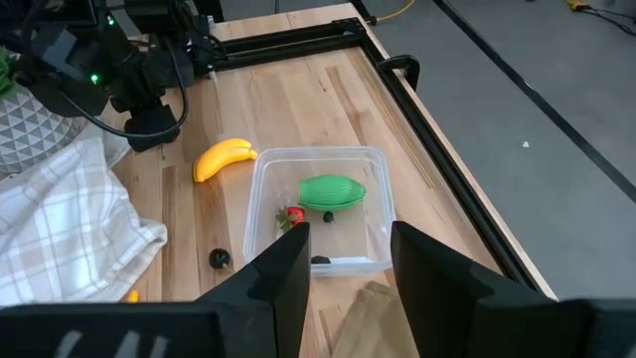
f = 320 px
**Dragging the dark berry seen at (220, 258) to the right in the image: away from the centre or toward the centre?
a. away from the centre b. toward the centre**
b

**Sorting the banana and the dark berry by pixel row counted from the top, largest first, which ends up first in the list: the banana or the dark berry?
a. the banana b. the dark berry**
b

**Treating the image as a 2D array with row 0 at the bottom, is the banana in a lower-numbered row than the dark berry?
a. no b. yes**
a

